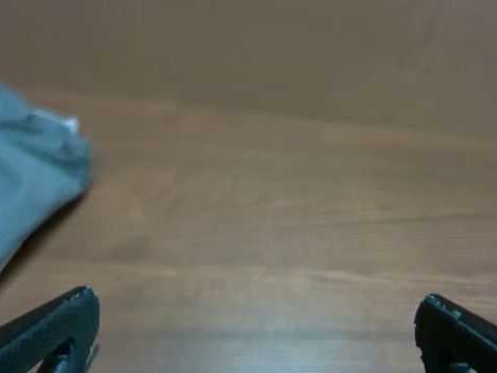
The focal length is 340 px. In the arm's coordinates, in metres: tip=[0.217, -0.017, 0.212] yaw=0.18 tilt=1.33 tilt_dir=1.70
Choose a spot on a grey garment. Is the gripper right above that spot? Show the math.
Grey garment: pixel (8, 159)
Going straight down, the gripper lands: below the image
Error right in the image ≈ -0.224 m
Error up in the image ≈ 0.216 m
Image right, in the arm's axes = (cos(yaw), sin(yaw)) = (cos(0.18), sin(0.18)) = (0.984, 0.179)
Image up, in the arm's axes = (-sin(yaw), cos(yaw)) = (-0.179, 0.984)
Move = error right × image right + error up × image up = -0.224 × (0.984, 0.179) + 0.216 × (-0.179, 0.984) = (-0.259, 0.172) m
New position = tip + move = (0.217, -0.017) + (-0.259, 0.172) = (-0.042, 0.155) m
Length of the move = √((-0.259)² + 0.172²) = 0.311 m
Lined up (within 0.02 m)? 0.311 ≥ 0.02, so no
